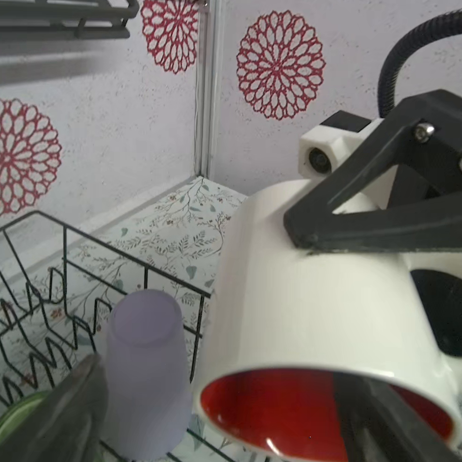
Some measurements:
If I drag the mug at 308,315 straight toward the frosted tumbler at 150,397, which way does it move in the image, right or left? -> left
Which direction, left or right, do you sweep the frosted tumbler at 150,397 to get it farther from the gripper, as the camera sees it? -> left
After a top-bottom mirror of this image, would the mug at 308,315 sit in the right or left half? -> right
If a sonar at the camera pinged, whose echo would come back last, the mug at 308,315 or the frosted tumbler at 150,397? -> the frosted tumbler
If the only one of the frosted tumbler at 150,397 and the mug at 308,315 left unmoved is the one nearest the lens, is the mug at 308,315 left unmoved? -> yes
